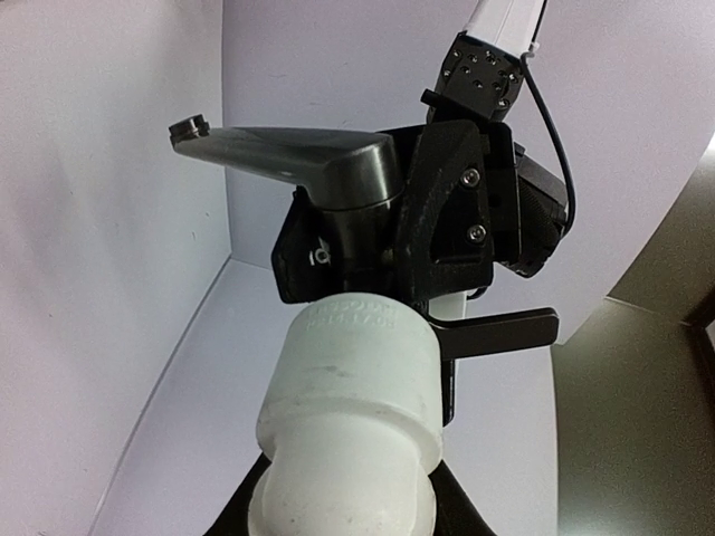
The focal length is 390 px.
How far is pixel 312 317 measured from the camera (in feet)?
0.272

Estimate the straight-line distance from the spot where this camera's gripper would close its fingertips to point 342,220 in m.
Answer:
0.064

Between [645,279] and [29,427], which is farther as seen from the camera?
[645,279]

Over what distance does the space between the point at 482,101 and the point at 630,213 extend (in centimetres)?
66.3

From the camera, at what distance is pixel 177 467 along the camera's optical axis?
0.634 meters

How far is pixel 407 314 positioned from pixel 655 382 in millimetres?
1506

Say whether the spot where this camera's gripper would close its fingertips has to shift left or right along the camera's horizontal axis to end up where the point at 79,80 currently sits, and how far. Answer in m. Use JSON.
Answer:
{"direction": "left", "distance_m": 0.301}

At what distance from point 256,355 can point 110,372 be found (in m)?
0.370

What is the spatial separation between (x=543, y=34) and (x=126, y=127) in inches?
25.42

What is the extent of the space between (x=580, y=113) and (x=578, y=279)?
1.381 feet

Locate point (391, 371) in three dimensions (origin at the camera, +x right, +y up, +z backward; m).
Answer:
(0.008, -0.019, -0.070)

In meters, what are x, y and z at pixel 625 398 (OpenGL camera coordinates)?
(0.892, -0.418, -0.979)

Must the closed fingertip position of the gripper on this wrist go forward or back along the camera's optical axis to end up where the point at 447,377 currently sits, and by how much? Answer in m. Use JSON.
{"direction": "forward", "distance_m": 0.081}

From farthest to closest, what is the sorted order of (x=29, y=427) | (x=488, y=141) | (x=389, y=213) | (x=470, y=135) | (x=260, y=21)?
(x=260, y=21)
(x=29, y=427)
(x=488, y=141)
(x=470, y=135)
(x=389, y=213)

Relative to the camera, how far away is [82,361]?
447mm

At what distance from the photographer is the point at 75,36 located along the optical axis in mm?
284

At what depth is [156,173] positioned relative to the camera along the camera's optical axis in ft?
1.783

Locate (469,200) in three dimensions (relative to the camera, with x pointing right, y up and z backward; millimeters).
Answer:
(44, 25, -134)

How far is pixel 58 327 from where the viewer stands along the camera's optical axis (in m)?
0.388

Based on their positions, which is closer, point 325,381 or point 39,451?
point 325,381

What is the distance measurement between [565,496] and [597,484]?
4.73 inches

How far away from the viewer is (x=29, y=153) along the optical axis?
0.284 m

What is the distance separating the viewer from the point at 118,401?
1.840 feet

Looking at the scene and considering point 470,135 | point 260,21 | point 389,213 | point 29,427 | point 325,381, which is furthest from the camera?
point 260,21

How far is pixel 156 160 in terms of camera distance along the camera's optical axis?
0.532 metres

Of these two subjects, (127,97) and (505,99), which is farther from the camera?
(127,97)

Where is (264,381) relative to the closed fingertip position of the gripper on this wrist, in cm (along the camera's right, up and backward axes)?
(-19.0, -19.6, -71.4)
